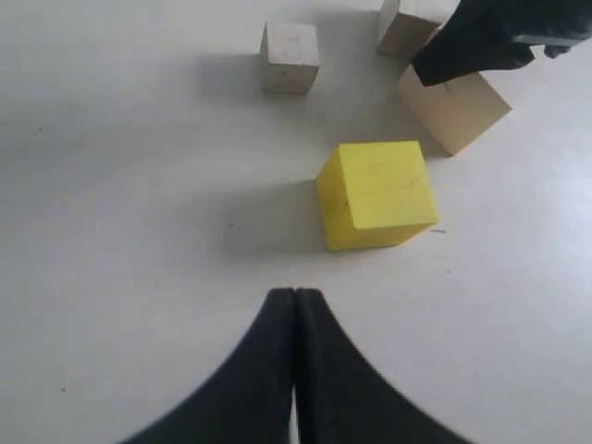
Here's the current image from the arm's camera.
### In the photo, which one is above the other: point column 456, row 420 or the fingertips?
The fingertips.

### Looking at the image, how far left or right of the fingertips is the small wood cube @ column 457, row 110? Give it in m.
Right by 0.126 m.

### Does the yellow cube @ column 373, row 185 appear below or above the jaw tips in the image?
Above.

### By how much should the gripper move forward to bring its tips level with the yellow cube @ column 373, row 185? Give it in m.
0.179 m.

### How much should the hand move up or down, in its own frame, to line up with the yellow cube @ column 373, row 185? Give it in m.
Down by 0.022 m.

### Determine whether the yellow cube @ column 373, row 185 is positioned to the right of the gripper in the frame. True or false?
True.

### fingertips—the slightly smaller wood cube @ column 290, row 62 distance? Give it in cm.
26.3 cm.

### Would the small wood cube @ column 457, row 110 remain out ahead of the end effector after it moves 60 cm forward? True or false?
False.

